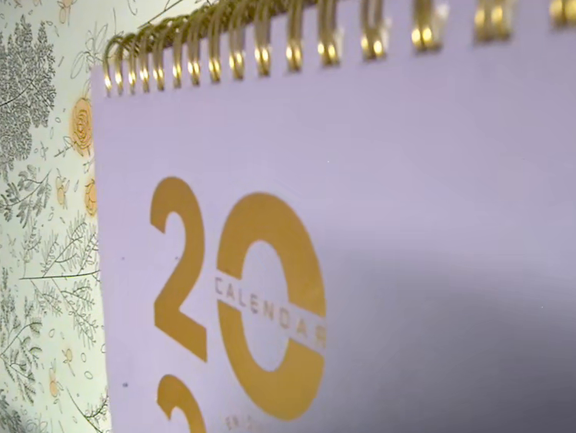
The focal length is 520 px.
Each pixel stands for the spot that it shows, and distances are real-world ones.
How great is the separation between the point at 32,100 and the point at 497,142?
369 millimetres

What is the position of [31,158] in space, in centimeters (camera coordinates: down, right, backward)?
(-3.4, -17.8, -37.5)

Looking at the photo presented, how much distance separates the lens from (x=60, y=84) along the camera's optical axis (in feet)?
1.099

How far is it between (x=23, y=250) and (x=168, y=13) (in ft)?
0.755

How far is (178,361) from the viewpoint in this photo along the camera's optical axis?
0.452 ft

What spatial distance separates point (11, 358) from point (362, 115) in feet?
1.449

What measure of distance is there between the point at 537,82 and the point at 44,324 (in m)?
0.383

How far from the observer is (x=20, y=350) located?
0.409 meters

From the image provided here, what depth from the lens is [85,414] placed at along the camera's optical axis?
12.99 inches

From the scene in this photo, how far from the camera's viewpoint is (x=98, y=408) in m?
0.316

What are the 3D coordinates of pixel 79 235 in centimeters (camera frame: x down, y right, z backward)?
(1.3, -12.8, -32.5)

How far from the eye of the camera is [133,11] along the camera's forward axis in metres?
0.272

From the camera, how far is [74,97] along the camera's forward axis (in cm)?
32.3

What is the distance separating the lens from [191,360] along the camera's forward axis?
13.1cm

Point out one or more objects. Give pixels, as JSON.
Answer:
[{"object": "top calendar", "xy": [402, 352]}]
